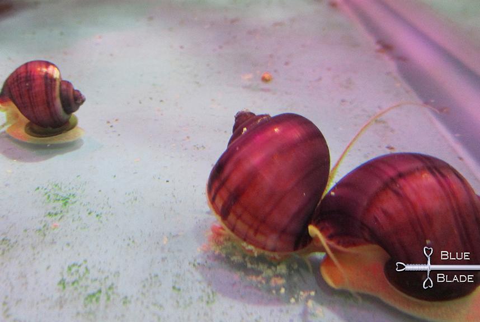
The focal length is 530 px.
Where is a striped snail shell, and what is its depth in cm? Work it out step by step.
Pixel: (269, 180)
Opposite edges: (257, 249), (283, 114)
Size in pixels = √((283 − 257)² + (249 − 114)²) = 137 px
True size ≈ 3.5 cm
Distance from the camera = focal length × true size / size in pixels = 530 × 3.5 / 137 = 13.5 cm
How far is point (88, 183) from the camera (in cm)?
17.5
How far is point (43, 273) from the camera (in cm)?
13.8
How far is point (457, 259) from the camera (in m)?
0.123
